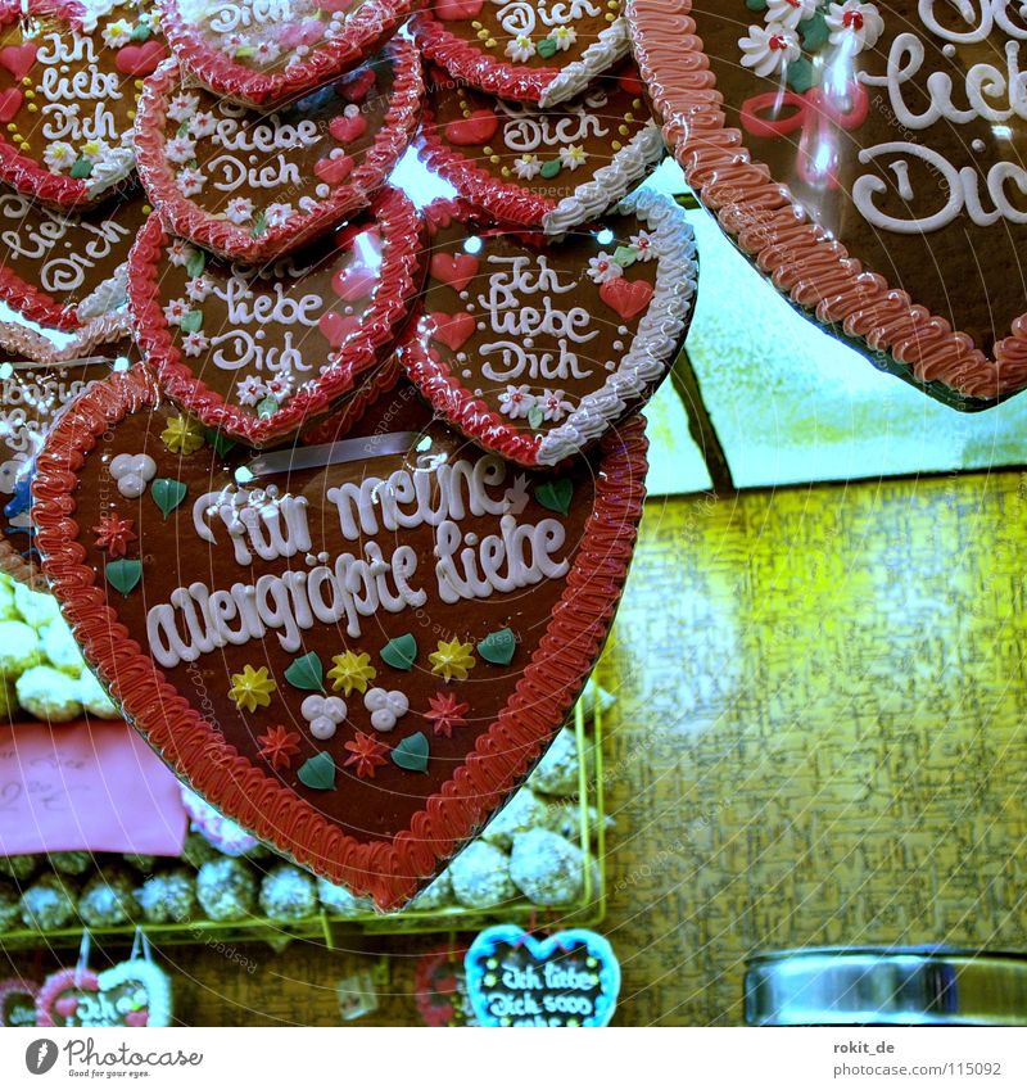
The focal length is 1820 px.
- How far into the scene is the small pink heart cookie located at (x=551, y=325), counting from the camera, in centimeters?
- Its depth is about 103.5 centimeters.
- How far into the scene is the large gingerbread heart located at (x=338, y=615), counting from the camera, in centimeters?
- Its depth is about 105.0 centimeters.
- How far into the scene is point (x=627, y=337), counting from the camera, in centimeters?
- Its depth is about 102.8 centimeters.
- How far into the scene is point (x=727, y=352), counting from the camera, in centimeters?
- Its depth is about 105.2 centimeters.
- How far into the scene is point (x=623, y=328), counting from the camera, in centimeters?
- Its depth is about 102.9 centimeters.
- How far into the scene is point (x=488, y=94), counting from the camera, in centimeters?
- Its depth is about 106.0 centimeters.
